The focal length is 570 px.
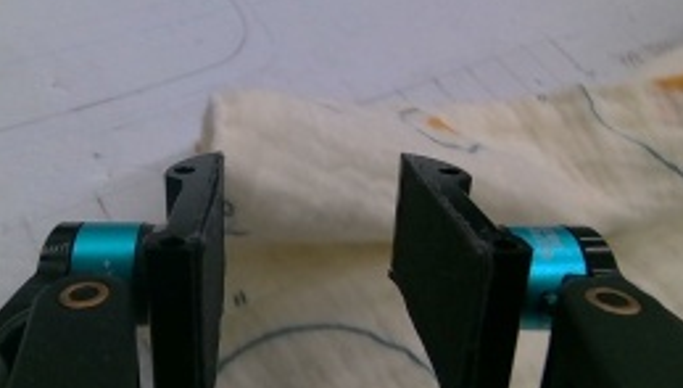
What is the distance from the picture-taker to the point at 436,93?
0.227 metres

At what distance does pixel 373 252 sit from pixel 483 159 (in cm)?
5.1

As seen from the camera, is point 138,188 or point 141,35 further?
point 141,35

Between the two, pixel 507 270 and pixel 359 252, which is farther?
pixel 359 252

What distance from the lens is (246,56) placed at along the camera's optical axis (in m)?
0.202

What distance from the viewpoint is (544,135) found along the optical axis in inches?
8.63

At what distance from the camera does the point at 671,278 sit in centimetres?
21.2

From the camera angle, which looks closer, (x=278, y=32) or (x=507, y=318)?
(x=507, y=318)

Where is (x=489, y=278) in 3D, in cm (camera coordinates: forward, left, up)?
(7.7, -1.8, -1.1)

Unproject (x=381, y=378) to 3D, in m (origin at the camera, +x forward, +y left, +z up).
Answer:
(0.151, -0.009, -0.047)

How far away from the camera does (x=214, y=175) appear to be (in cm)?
9.5

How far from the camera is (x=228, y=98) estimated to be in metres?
0.170

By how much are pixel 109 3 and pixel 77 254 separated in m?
0.147

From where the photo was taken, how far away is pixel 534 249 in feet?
0.275

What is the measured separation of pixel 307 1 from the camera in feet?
0.765

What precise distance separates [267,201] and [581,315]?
0.311 ft

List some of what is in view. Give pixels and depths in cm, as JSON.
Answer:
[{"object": "cloth", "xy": [541, 141], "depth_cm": 21.8}]

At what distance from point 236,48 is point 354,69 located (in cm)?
4.6
